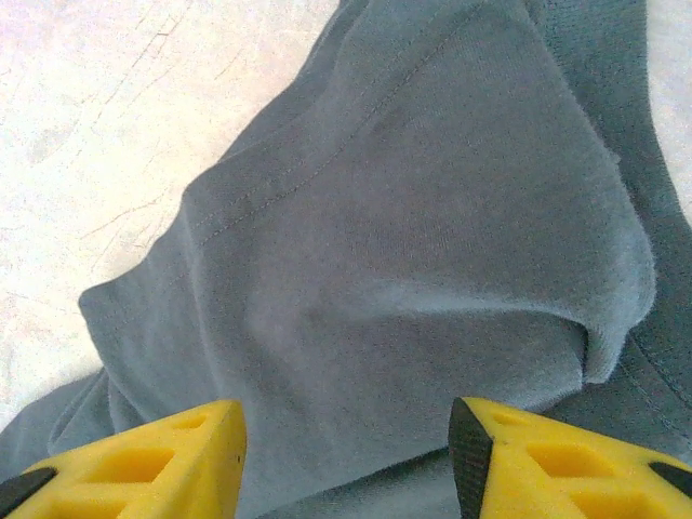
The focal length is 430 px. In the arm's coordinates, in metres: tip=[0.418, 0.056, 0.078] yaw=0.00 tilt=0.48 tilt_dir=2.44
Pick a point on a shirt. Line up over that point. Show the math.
Shirt: pixel (433, 216)
Where the gripper would land: (398, 354)
Gap right in the image ≈ 0.012 m
Gap up in the image ≈ 0.043 m
Image right, in the arm's axes = (cos(yaw), sin(yaw)) = (cos(0.00), sin(0.00)) = (1.000, 0.000)
Image up, in the arm's axes = (-sin(yaw), cos(yaw)) = (0.000, 1.000)
Move = gap right × image right + gap up × image up = 0.012 × (1.000, 0.000) + 0.043 × (0.000, 1.000) = (0.012, 0.043) m
Goal = tip + move = (0.418, 0.056) + (0.012, 0.043) = (0.430, 0.099) m
Length of the move = √(0.012² + 0.043²) = 0.045 m
Lined up before the move (within 0.02 m)? 0.045 ≥ 0.02, so no
